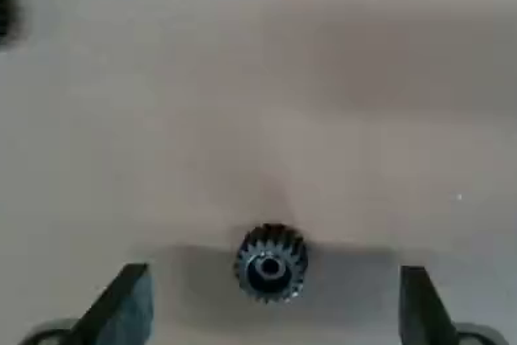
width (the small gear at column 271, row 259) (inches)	0.8
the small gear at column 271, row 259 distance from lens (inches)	6.1
